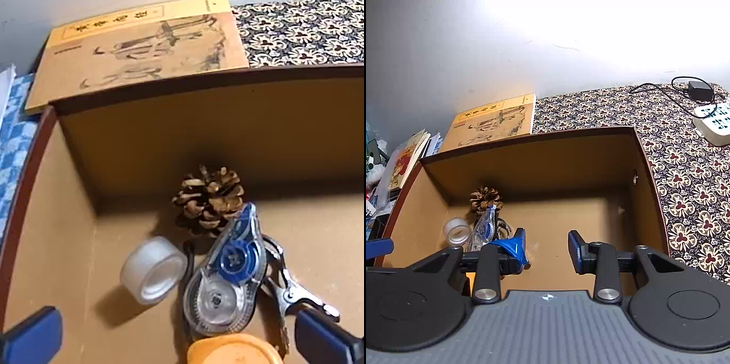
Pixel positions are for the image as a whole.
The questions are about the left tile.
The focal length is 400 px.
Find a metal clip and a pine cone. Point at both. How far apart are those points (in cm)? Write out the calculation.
Metal clip: at (298, 294), depth ≈ 24.2 cm
Pine cone: at (209, 198), depth ≈ 27.4 cm
Gap across the image ≈ 8.3 cm
Depth gap = 27.4 − 24.2 = 3.2 cm
Total distance = √(gap across the image² + depth gap²) = √(8.3² + 3.2²) = 8.9 cm
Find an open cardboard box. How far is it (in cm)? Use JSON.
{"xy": [277, 96], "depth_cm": 24.0}
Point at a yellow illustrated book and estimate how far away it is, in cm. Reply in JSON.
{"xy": [141, 48], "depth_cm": 43.6}
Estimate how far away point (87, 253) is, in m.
0.294
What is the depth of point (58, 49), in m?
0.471
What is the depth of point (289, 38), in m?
0.430
